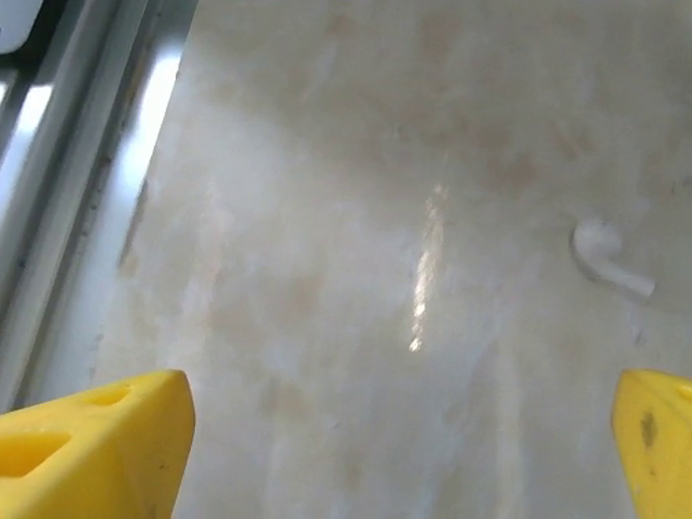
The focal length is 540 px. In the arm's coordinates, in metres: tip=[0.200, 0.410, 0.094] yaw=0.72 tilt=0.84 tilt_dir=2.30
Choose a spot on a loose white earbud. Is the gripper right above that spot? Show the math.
Loose white earbud: at (607, 258)
Where the gripper would land: (405, 406)
Gap right in the image ≈ 0.070 m
Gap up in the image ≈ 0.046 m
Image right, in the arm's axes = (cos(yaw), sin(yaw)) = (cos(0.72), sin(0.72)) = (0.752, 0.659)
Image up, in the arm's axes = (-sin(yaw), cos(yaw)) = (-0.659, 0.752)
Move = gap right · image right + gap up · image up = 0.070 · (0.752, 0.659) + 0.046 · (-0.659, 0.752) = (0.022, 0.081) m
New position = tip + move = (0.200, 0.410) + (0.022, 0.081) = (0.222, 0.491) m
Distance to move = √(0.022² + 0.081²) = 0.084 m
Lined up (within 0.02 m)? 0.084 ≥ 0.02, so no
